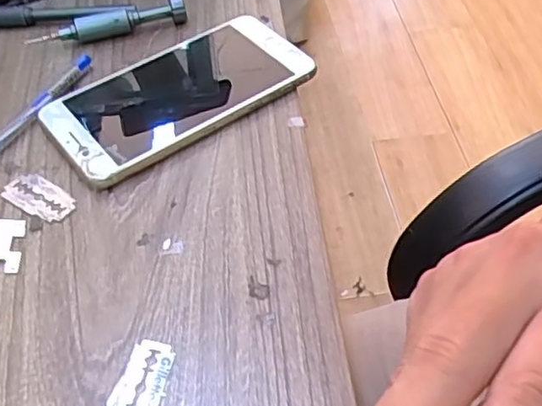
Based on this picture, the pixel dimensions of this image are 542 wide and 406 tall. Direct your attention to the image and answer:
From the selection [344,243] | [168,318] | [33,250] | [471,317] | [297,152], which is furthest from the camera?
[344,243]

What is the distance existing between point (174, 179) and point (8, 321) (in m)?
0.109

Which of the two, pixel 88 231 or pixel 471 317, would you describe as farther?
pixel 88 231

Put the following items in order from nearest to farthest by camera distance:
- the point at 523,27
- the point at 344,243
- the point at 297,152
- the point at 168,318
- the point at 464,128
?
1. the point at 168,318
2. the point at 297,152
3. the point at 344,243
4. the point at 464,128
5. the point at 523,27

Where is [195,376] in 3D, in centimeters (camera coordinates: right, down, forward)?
(-3.2, 7.3, 26.1)

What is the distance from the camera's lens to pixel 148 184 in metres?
0.335

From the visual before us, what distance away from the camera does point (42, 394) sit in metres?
0.257

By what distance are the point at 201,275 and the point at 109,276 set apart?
4.4cm

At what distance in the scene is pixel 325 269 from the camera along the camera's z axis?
0.967ft

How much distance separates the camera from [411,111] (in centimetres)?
147.1

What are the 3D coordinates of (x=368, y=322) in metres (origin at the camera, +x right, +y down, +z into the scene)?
(0.069, 0.084, 0.441)

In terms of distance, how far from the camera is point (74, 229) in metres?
0.316

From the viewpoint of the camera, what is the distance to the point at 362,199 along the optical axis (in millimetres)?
1314

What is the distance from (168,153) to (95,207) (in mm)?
49

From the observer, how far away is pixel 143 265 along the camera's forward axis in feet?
0.983

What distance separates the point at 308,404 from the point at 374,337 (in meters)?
0.187

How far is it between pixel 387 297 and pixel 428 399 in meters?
1.000

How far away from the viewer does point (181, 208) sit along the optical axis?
0.322 metres

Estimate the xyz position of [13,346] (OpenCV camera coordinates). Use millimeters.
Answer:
(-114, 63, 273)

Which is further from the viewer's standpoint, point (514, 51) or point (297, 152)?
point (514, 51)

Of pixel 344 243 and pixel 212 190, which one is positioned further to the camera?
pixel 344 243

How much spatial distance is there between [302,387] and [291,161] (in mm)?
132

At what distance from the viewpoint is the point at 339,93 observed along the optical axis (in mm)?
1515
